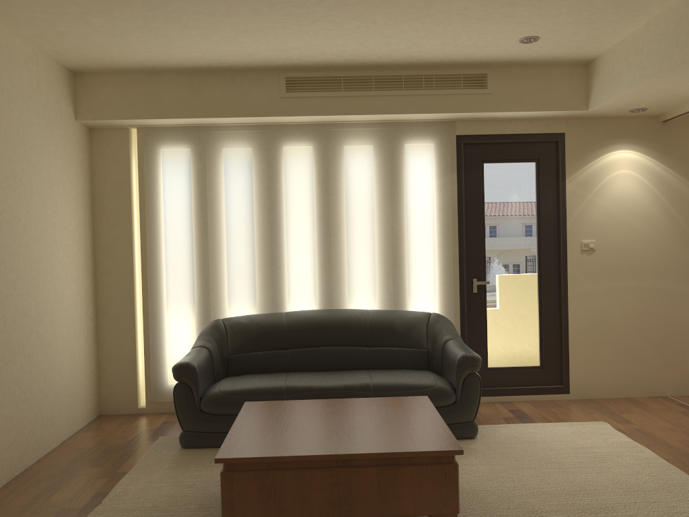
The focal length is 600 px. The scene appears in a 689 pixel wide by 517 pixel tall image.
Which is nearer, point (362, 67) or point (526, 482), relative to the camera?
point (526, 482)

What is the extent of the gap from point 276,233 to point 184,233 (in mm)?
832

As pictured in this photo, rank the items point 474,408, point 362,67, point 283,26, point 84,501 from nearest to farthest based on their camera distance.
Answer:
point 84,501 → point 283,26 → point 474,408 → point 362,67

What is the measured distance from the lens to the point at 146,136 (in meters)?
5.37

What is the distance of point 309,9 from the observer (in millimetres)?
3829

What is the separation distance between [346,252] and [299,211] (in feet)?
1.85

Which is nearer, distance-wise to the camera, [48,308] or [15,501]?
[15,501]

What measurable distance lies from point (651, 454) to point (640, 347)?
171 centimetres

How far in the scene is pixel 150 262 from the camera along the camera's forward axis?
539 cm

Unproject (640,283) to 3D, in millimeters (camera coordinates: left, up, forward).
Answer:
(-2746, -234, 5540)

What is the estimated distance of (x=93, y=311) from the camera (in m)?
5.36

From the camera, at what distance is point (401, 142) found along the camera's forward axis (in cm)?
544

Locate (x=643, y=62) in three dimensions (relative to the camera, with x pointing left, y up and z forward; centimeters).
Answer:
(-214, 140, 427)

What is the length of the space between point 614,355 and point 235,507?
406 centimetres

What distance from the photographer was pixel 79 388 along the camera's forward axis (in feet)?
16.4

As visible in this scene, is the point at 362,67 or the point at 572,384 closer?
the point at 362,67

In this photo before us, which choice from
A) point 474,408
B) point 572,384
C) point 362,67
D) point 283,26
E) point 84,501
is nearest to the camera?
point 84,501

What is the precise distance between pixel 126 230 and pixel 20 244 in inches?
52.1

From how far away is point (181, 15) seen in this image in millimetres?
3887

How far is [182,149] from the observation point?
17.7ft

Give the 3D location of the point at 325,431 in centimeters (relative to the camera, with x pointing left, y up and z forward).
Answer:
(10, -93, 321)

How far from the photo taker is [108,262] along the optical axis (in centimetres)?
540

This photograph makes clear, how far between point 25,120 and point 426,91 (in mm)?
3143
